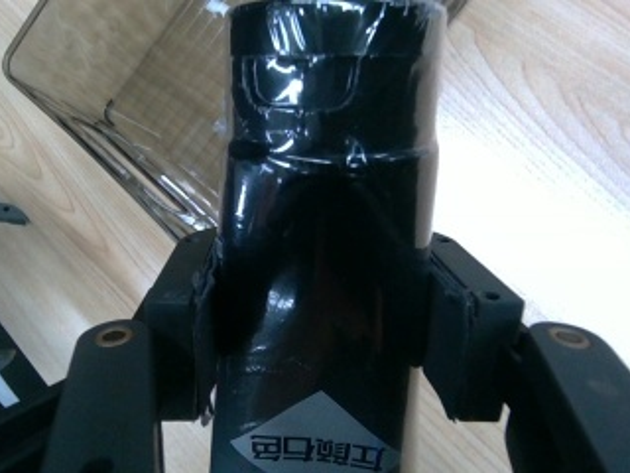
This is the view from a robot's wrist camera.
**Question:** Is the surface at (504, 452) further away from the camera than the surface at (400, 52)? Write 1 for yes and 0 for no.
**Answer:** 1

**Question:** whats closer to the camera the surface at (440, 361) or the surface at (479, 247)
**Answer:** The surface at (440, 361) is in front.

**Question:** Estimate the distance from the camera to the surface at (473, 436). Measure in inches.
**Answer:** The depth is 8.6 inches.

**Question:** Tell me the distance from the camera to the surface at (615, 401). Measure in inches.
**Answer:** It's 2.2 inches away.

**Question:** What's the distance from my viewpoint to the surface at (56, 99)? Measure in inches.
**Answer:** Maybe 9.0 inches.

